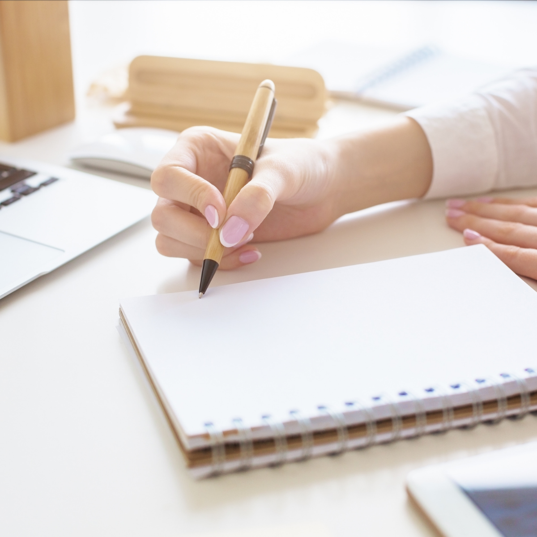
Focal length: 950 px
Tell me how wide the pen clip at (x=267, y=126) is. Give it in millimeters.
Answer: 4 millimeters.
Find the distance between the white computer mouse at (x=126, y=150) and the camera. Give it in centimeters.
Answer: 69.3 centimeters.
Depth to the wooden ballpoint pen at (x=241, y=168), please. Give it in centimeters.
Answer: 56.3 centimeters.
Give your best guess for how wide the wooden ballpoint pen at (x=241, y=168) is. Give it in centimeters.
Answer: 1.4 centimeters.
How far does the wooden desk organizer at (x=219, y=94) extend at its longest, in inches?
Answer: 6.2 inches.
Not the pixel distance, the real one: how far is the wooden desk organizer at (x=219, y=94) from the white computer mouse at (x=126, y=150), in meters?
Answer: 0.106 meters.
